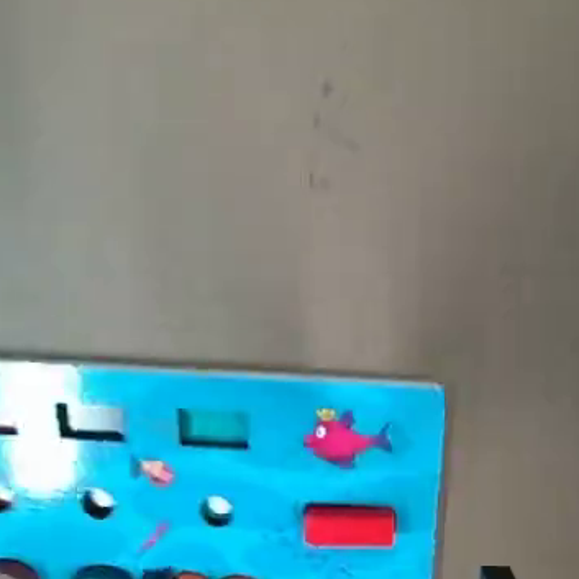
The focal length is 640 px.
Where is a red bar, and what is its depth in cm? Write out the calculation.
Position in the image: (351, 528)
Opposite edges: (304, 525), (396, 525)
Apparent size = 396 - 304 = 92 px
Physical size ≈ 3.3 cm
Depth = focal length · physical size / apparent size = 640 · 3.3 / 92 = 23.0 cm
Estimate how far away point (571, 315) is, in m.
0.21
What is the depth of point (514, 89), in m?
0.19
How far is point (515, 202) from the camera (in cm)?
20.2
